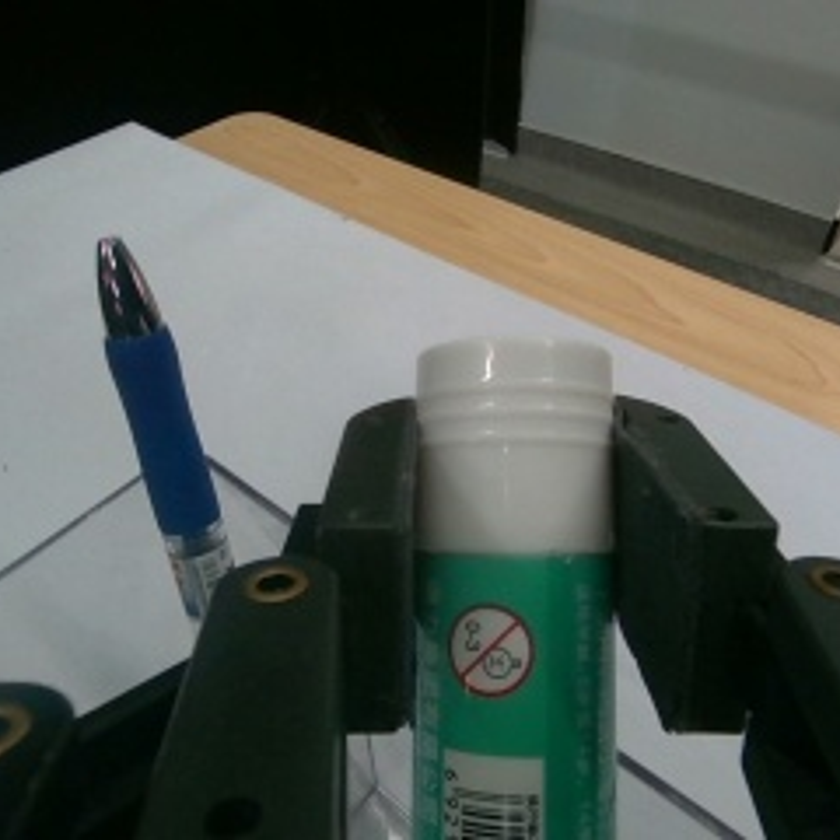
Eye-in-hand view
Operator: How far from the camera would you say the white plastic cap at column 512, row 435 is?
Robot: 106 mm
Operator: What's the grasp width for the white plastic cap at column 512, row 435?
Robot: 27 mm
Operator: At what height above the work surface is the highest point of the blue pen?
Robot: 140 mm
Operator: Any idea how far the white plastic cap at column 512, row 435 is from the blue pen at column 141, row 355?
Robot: 66 mm
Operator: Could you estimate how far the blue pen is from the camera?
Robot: 129 mm
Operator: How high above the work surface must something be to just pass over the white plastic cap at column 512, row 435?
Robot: 139 mm
